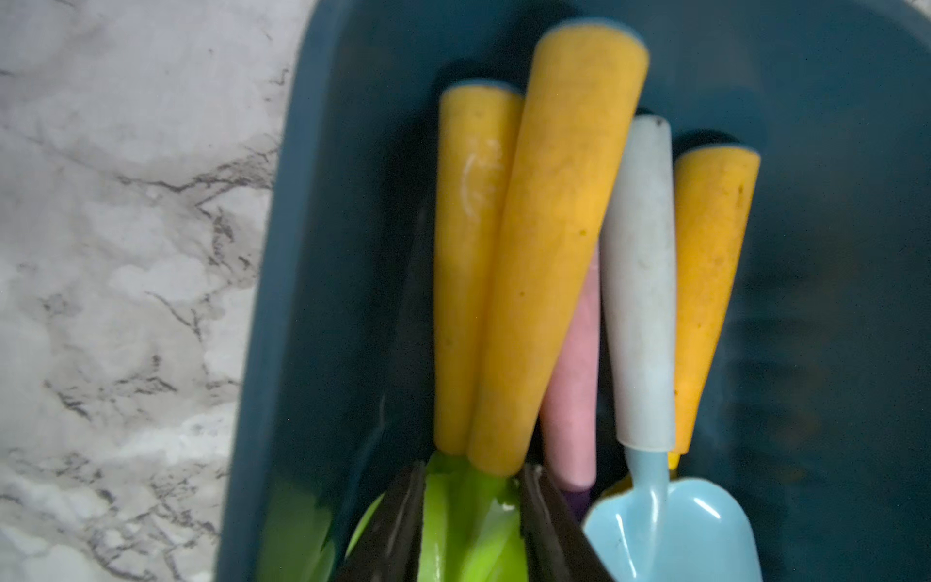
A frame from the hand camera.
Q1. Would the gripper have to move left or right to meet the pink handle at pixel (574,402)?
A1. right

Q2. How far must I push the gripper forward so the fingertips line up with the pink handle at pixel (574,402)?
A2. approximately 1.4 centimeters

